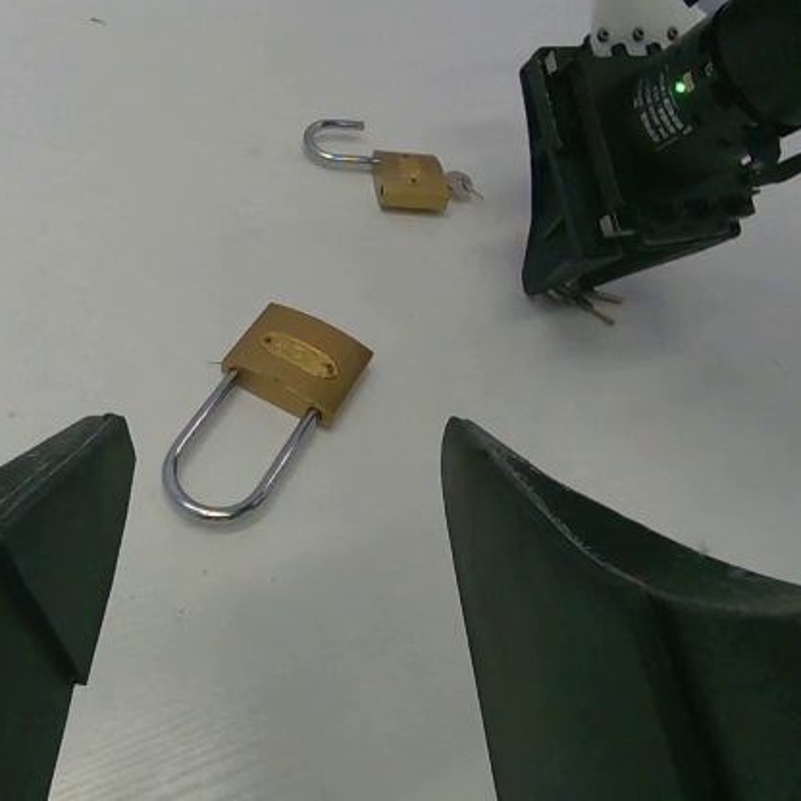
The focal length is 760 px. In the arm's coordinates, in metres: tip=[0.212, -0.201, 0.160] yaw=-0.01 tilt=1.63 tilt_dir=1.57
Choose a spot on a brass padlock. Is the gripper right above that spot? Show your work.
Brass padlock: pixel (291, 359)
Where the gripper would land: (225, 682)
Gap right in the picture ≈ 0.017 m
Gap up in the picture ≈ 0.136 m
Picture right, in the arm's axes = (cos(yaw), sin(yaw)) = (cos(-0.01), sin(-0.01)) = (1.000, -0.010)
Picture up, in the arm's axes = (-sin(yaw), cos(yaw)) = (0.010, 1.000)
Move = gap right × picture right + gap up × picture up = 0.017 × (1.000, -0.010) + 0.136 × (0.010, 1.000) = (0.018, 0.136) m
Goal = tip + move = (0.212, -0.201) + (0.018, 0.136) = (0.230, -0.065) m
Distance to move = √(0.018² + 0.136²) = 0.137 m
Lined up (within 0.02 m)? 0.137 ≥ 0.02, so no
